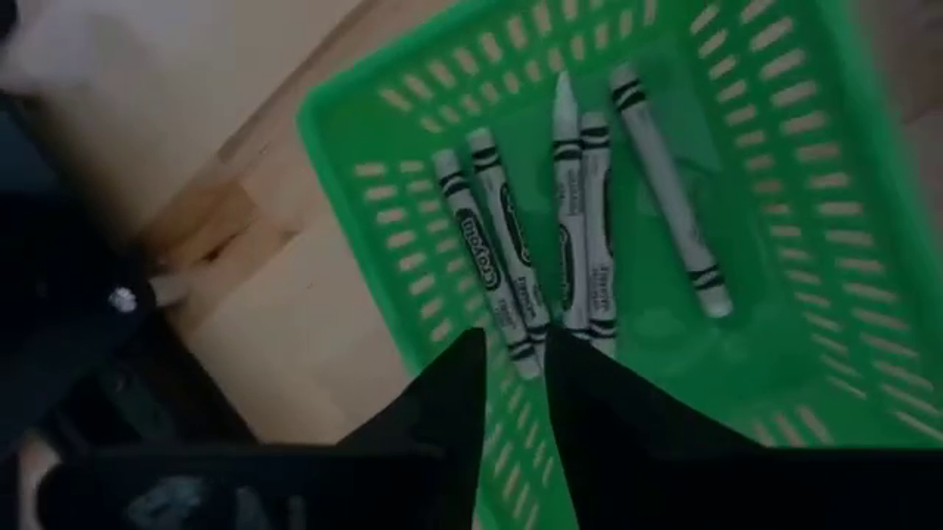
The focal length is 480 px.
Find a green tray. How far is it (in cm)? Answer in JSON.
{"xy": [811, 370], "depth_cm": 15.0}
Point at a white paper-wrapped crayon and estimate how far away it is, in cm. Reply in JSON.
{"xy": [568, 153], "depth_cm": 14.8}
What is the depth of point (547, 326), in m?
0.164
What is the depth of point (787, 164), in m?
0.120
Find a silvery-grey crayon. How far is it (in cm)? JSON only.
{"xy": [629, 97], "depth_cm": 14.3}
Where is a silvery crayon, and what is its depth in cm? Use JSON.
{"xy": [486, 156], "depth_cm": 15.9}
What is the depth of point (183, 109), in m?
0.185
